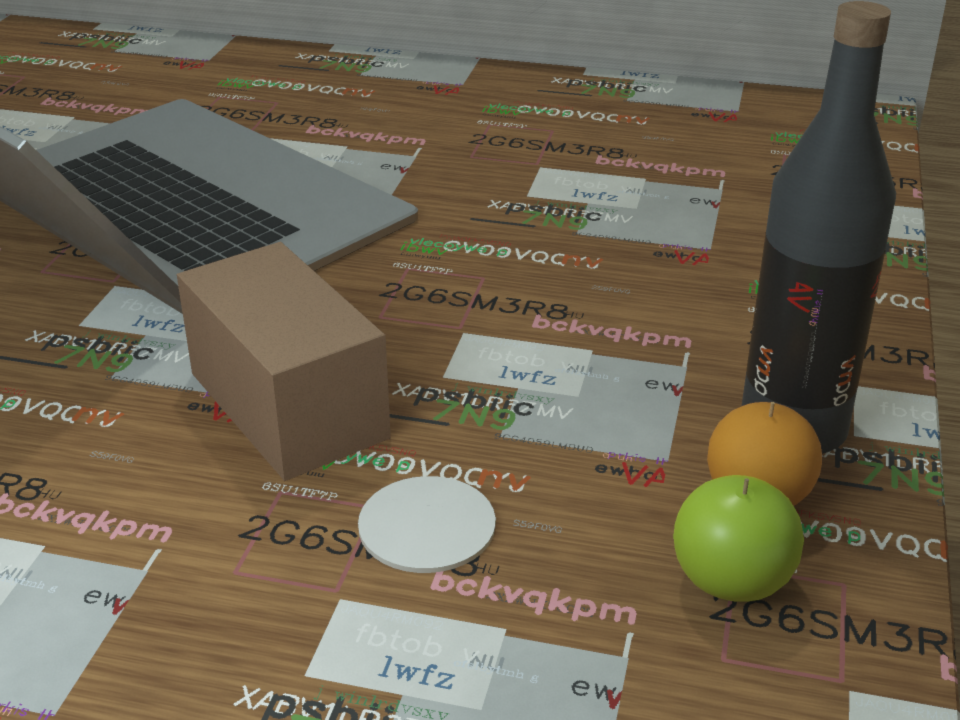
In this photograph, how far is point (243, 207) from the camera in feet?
3.83

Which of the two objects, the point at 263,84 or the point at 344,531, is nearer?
the point at 344,531

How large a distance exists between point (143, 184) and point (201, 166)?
0.198 ft

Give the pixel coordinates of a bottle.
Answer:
[826,242]

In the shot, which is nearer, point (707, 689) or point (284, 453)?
point (707, 689)

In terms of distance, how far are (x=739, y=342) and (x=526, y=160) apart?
13.98 inches

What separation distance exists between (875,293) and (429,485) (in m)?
0.32

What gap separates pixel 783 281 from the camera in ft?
2.73

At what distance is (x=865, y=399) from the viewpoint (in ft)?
3.12

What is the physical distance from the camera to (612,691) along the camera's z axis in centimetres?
72.6

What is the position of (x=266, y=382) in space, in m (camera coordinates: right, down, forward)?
(-0.137, 0.014, 0.839)

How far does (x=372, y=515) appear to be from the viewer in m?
0.84

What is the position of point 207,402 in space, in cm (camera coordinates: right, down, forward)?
(-19.8, 3.1, 94.9)

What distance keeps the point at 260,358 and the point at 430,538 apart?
0.16m

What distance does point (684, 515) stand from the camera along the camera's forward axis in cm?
76.8

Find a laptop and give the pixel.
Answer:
[190,196]

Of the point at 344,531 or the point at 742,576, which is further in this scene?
the point at 344,531

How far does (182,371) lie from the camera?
981 mm

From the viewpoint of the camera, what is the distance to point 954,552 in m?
1.69
